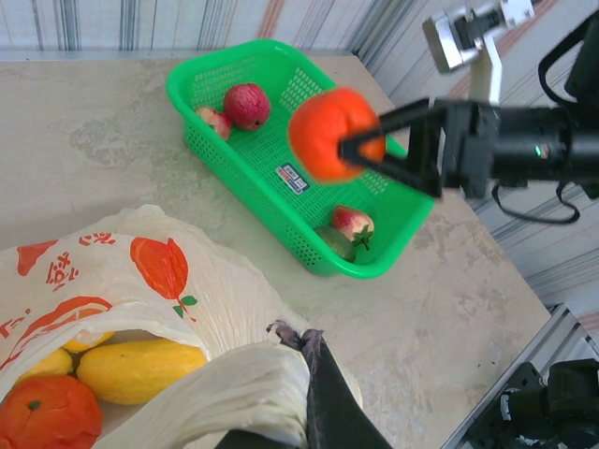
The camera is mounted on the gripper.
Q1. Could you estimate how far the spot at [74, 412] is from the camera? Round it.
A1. Roughly 27 centimetres.

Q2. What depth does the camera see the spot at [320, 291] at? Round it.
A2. Roughly 50 centimetres.

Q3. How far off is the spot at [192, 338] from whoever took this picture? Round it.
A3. Roughly 26 centimetres.

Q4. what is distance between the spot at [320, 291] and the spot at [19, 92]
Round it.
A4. Roughly 47 centimetres.

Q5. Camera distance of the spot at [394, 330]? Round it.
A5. Roughly 52 centimetres.

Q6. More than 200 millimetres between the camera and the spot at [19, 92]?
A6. Yes.

